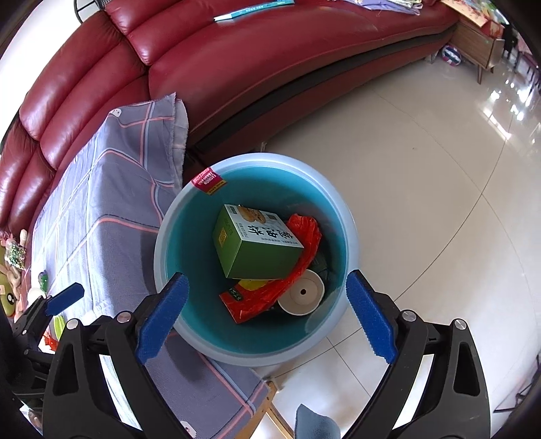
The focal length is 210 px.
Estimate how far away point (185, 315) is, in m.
0.214
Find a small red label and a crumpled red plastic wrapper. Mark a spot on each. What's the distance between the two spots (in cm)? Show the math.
Small red label: pixel (208, 181), depth: about 25.4 cm
Crumpled red plastic wrapper: pixel (272, 291), depth: about 29.0 cm
Offset in the image plane: about 17.5 cm
Depth offset = 29.0 - 25.4 = 3.6 cm
Total distance = sqrt(offset in the image plane^2 + depth offset^2) = sqrt(17.5^2 + 3.6^2) = 17.9 cm
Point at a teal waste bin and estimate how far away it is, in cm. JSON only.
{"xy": [338, 216], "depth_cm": 19.4}
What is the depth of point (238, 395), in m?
0.214
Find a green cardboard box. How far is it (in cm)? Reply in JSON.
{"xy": [252, 248], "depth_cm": 24.5}
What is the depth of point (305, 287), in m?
0.298
